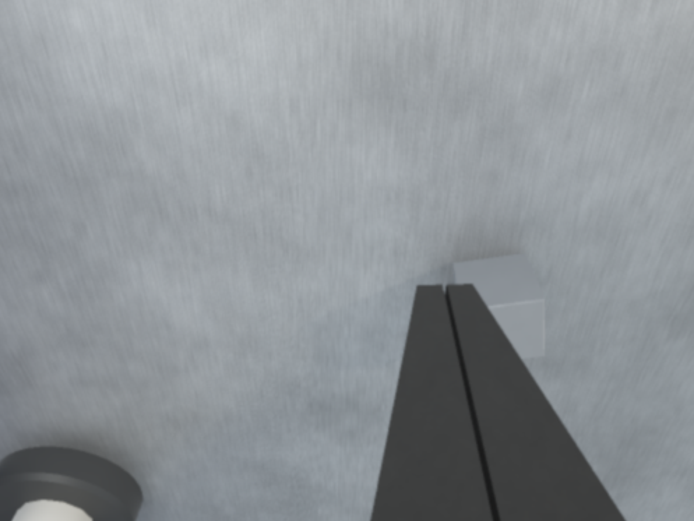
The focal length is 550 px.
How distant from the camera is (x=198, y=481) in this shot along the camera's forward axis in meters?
0.35

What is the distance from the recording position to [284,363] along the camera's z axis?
0.29 meters

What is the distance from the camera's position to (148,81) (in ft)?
0.67

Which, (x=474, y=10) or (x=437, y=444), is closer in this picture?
(x=437, y=444)

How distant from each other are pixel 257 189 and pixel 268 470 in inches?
7.80

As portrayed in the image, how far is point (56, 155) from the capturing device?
0.731 feet

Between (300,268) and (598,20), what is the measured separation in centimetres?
15.5

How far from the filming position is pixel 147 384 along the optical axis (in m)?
0.30

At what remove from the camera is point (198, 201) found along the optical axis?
0.23 metres

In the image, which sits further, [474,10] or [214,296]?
[214,296]

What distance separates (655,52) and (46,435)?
36.3 centimetres

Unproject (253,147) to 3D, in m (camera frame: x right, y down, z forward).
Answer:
(-0.037, -0.045, 0.218)

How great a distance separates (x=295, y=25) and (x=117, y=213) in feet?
0.36

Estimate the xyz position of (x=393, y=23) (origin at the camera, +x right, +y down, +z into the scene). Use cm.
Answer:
(1.6, -8.3, 18.8)

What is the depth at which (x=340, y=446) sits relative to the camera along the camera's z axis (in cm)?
33.1

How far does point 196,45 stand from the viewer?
19.5 cm

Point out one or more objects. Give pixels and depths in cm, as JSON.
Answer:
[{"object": "cube", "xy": [510, 298], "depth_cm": 22.2}]
